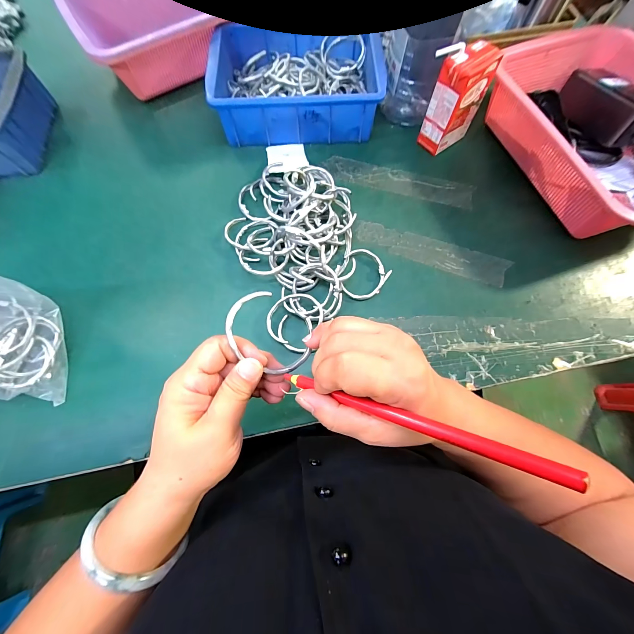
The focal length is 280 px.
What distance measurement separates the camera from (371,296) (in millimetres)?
350

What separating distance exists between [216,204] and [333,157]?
0.19 m

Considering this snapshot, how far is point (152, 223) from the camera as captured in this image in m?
0.39

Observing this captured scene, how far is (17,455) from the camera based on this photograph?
29.4 centimetres

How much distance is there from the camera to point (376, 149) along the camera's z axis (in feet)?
1.42

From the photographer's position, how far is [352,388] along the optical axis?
150 mm

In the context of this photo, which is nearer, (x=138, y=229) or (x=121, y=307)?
(x=121, y=307)

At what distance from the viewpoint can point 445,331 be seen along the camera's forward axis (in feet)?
1.10

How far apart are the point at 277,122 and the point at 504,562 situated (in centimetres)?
50.5

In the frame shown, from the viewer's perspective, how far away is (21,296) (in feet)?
1.06

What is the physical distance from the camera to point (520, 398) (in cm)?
98.7

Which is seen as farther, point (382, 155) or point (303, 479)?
point (382, 155)

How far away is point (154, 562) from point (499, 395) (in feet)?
3.78

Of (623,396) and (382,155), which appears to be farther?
(623,396)

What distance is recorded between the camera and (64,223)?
392 millimetres

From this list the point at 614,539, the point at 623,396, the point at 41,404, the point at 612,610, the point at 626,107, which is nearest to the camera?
the point at 612,610

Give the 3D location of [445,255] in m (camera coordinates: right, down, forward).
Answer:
(0.171, -0.082, 0.369)

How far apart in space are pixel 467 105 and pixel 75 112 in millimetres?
615

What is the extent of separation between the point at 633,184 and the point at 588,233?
0.09 metres

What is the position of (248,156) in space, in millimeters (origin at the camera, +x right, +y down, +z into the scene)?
(-107, -253, 436)

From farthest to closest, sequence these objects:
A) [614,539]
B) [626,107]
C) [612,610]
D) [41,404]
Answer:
[626,107] > [41,404] > [614,539] > [612,610]

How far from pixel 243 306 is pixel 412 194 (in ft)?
0.94

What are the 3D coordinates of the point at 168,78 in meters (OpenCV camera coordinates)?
(-0.237, -0.380, 0.442)
